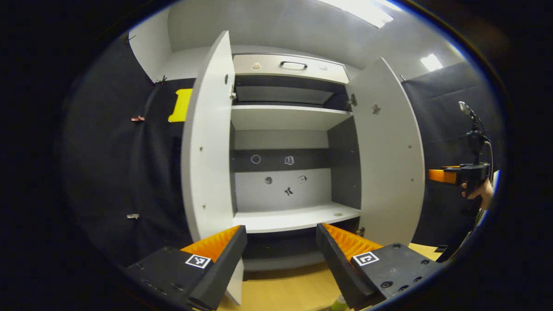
How far from the spot at (176, 87) is the spot at (234, 246) in cm? Roughly is fine. Just the number.
121

Where along the depth axis is the spot at (198, 149), counting from the camera in cm? Roughly is fine. Just the number.
20

What is the distance between the camera and the spot at (176, 87) in cm? Roughly is fine. Just the number.
80

What depth does the camera see the spot at (371, 68) at in cm? Roughly is fine. Just the number.
36

Check which of the spot at (213, 93) and the spot at (362, 180) is farther from the camera.
spot at (362, 180)

